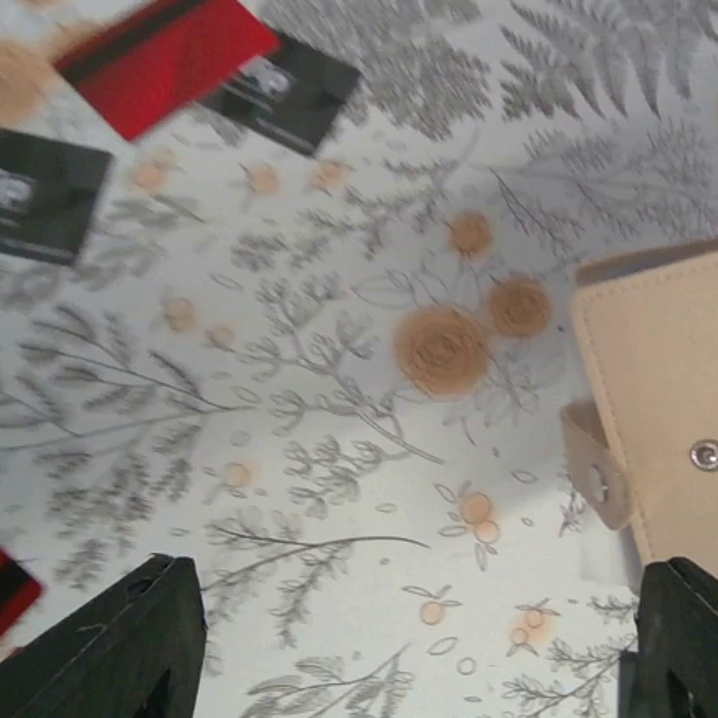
From the camera's view, which way, left or right, would the glossy red VIP card near (147,66) need to slide to meet the gripper? right
If a horizontal line swept up the image from its bottom edge, which would it touch first, the black card near (15,182) or the glossy red VIP card near (147,66)? the black card
If the gripper shifted slightly left, as seen from its camera, would its distance to the black card near (15,182) become smaller or larger? smaller
In pixel coordinates with the origin at the top-left and y increasing downward, which has the smaller y value: the glossy red VIP card near (147,66) or the black card near (15,182)? the glossy red VIP card
Which direction, right or left, do you sweep the glossy red VIP card near (147,66) to get it closer to the gripper, as the camera sees it? right
